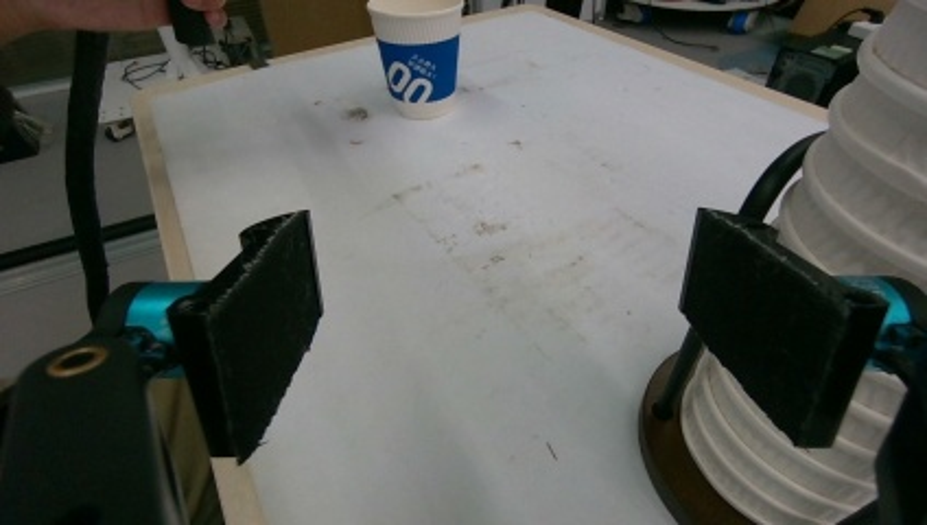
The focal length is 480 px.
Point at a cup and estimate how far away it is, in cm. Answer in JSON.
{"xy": [416, 25], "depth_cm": 37.2}
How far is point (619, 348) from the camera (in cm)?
24.2
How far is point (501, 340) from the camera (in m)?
0.248
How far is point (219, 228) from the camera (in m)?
0.325
